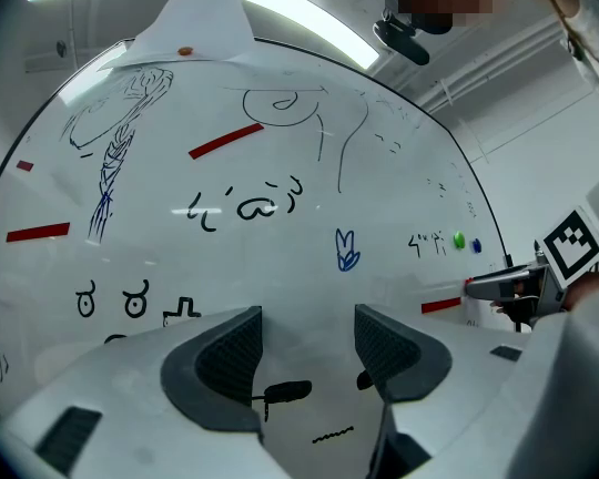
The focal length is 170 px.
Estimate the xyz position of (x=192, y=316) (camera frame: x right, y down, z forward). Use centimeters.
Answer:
(-6.7, 4.9, 9.2)

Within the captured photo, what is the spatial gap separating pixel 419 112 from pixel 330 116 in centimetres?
48.3

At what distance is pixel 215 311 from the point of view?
9.8 cm

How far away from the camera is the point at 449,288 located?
0.176m

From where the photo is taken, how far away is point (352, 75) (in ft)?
0.979

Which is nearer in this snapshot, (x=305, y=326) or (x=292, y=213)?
(x=305, y=326)

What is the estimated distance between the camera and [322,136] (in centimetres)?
17.7

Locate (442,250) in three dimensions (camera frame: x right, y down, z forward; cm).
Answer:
(19.8, 1.8, 19.1)

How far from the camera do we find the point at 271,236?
124 millimetres

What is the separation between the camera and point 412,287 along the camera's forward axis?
0.504ft

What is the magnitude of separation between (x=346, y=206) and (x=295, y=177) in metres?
0.056

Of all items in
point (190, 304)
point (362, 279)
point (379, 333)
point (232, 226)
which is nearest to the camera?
point (379, 333)

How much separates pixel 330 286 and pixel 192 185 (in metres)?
0.133

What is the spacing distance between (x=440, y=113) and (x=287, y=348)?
277.0cm

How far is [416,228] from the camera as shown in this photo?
183 mm

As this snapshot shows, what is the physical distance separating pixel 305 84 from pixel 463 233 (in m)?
0.383

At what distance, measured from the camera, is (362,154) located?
0.191m

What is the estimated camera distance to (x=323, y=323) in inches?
4.61

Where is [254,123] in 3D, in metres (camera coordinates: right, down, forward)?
(-0.049, -0.122, 0.152)

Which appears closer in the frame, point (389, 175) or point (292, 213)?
point (292, 213)

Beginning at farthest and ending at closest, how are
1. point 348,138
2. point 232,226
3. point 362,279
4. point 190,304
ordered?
point 348,138 → point 362,279 → point 232,226 → point 190,304

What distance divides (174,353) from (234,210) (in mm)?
99

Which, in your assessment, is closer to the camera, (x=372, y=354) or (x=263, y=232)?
(x=372, y=354)
